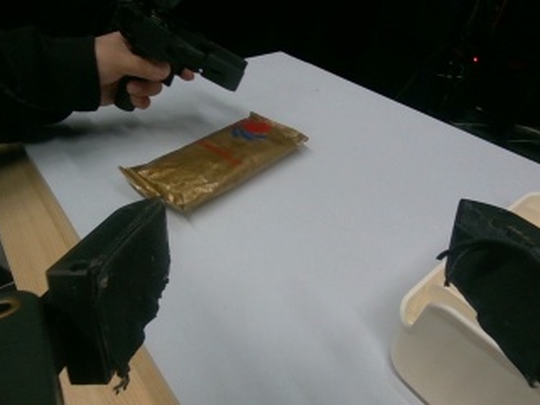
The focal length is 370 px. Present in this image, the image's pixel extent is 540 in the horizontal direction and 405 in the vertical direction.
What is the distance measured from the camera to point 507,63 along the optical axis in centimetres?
177.5

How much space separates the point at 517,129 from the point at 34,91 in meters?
2.08

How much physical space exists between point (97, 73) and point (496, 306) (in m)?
0.40

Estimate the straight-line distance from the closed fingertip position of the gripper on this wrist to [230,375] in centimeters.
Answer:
15.9

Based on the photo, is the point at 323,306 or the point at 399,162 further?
the point at 399,162

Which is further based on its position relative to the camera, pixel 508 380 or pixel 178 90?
pixel 178 90

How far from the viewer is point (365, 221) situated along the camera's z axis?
353 millimetres

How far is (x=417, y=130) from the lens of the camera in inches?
20.04

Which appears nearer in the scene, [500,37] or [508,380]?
[508,380]

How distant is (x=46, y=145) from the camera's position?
16.45 inches

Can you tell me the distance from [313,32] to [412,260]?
124.5cm

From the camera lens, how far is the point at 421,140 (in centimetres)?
48.7

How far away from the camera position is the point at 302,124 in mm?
501

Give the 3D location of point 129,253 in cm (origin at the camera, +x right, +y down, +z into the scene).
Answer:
(-2.9, 1.1, 7.5)

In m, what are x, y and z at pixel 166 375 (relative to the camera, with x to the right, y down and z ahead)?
(-0.065, 0.108, 0.228)

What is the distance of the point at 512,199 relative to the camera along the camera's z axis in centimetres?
39.7

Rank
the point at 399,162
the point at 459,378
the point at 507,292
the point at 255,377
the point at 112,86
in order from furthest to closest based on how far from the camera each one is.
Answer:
the point at 399,162 > the point at 112,86 > the point at 255,377 > the point at 459,378 > the point at 507,292

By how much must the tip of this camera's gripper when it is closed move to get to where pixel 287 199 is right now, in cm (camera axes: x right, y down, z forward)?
(0.9, -1.1, 25.8)

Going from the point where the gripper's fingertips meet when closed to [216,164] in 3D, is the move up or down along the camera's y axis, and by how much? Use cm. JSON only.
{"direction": "up", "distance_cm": 4.7}

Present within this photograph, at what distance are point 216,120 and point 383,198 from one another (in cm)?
24.4

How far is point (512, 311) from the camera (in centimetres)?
7.4

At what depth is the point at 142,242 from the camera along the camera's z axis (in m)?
0.08

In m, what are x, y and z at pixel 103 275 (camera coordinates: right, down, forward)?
(-0.030, 0.013, 0.066)

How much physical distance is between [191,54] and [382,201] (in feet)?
0.79

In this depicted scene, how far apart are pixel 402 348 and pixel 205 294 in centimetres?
14.2

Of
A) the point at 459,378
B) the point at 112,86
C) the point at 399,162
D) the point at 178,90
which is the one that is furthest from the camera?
the point at 178,90

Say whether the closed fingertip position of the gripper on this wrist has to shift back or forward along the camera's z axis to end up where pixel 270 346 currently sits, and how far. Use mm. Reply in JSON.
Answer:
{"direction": "forward", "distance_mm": 135}
